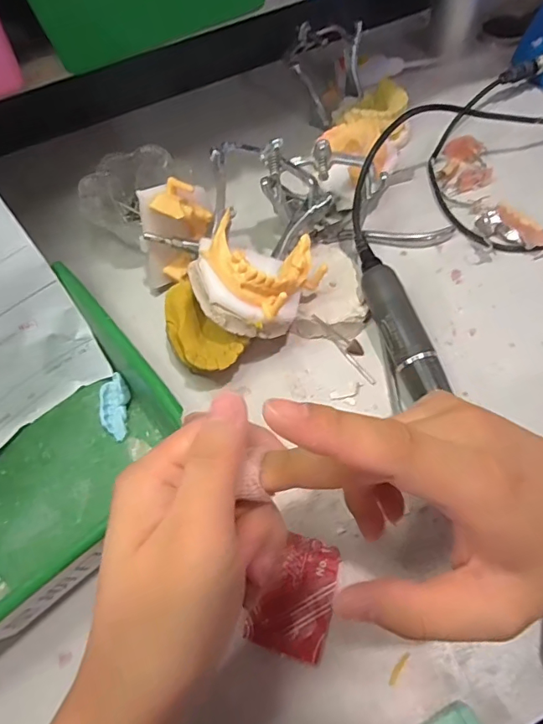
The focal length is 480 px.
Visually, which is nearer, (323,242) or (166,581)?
(166,581)

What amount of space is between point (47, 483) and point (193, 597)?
18.8cm

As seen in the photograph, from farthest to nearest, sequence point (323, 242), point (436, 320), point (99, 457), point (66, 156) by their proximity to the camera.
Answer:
point (66, 156) → point (323, 242) → point (436, 320) → point (99, 457)

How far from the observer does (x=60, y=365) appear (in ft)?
1.08

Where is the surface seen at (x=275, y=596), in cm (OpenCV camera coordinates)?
(0.2, 12.9, 26.2)

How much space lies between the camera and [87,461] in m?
0.31

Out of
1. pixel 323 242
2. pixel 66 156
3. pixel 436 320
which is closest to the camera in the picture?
pixel 436 320

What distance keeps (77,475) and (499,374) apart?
285 millimetres

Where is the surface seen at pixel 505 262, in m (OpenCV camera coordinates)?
(0.181, -0.077, 0.368)

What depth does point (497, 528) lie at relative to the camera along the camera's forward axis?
0.538ft

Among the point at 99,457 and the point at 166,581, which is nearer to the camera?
the point at 166,581

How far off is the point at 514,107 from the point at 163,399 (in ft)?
1.49

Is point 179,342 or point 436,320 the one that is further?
point 436,320

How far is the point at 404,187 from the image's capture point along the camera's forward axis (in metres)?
0.41

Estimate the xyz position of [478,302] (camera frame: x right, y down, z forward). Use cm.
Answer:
(15.2, -4.4, 35.1)

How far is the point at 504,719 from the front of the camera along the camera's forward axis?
9.25 inches

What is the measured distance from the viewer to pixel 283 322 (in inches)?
12.15

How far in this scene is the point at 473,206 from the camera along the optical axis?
0.39 m

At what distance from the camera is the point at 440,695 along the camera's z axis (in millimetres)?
238

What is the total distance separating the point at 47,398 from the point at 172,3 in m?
0.26

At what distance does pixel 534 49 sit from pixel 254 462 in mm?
514

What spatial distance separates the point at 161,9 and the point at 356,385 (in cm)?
26.1

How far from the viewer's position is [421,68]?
496 millimetres
